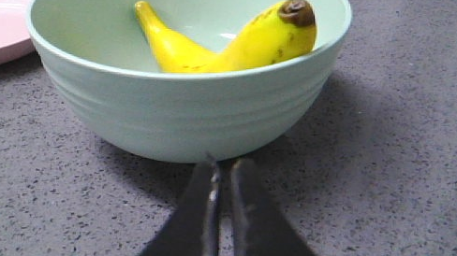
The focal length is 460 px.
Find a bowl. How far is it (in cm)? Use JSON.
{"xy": [175, 118], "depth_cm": 21.9}
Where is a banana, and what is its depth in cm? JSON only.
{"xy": [279, 35], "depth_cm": 23.0}
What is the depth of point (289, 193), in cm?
27.1
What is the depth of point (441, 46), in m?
0.445
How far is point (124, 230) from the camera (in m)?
0.245
